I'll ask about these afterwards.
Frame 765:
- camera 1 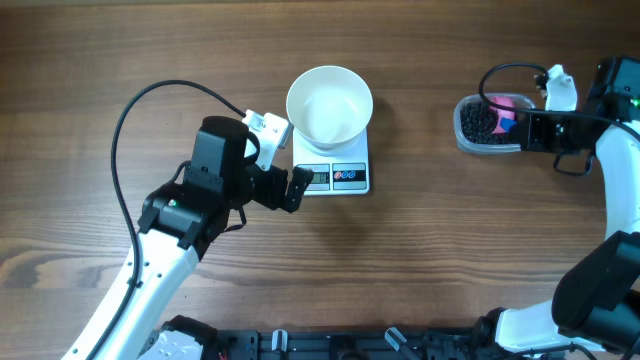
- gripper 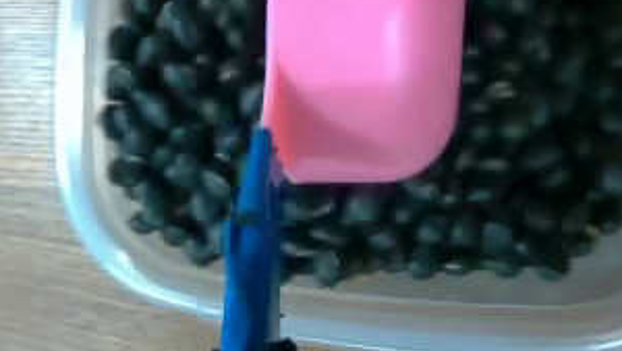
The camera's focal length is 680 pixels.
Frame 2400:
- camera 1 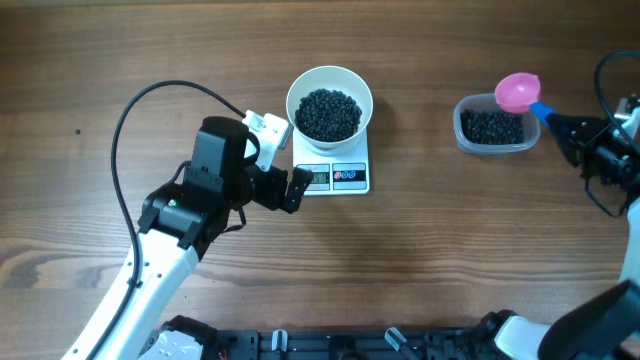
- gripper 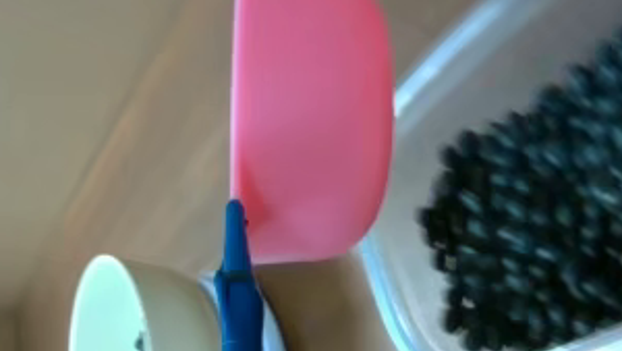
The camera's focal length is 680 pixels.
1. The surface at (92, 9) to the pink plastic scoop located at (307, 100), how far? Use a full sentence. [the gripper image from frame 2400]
The real-world distance between the surface at (92, 9) and the pink plastic scoop located at (307, 100) is approximately 51.0 centimeters.
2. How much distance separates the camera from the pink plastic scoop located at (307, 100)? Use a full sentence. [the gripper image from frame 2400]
The photo places the pink plastic scoop located at (307, 100) at a depth of 13.6 centimeters.
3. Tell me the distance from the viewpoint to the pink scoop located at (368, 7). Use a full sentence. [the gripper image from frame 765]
From where the picture was taken, the pink scoop located at (368, 7) is about 12.6 centimeters away.
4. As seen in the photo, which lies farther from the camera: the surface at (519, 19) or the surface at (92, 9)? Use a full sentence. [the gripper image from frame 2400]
Of the two, the surface at (519, 19) and the surface at (92, 9), the farther is the surface at (92, 9).
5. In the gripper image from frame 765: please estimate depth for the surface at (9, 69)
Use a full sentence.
Measured from the camera, the surface at (9, 69) is 25.7 centimeters away.
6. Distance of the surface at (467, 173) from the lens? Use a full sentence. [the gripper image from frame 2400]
The distance between the lens and the surface at (467, 173) is 27.6 centimeters.
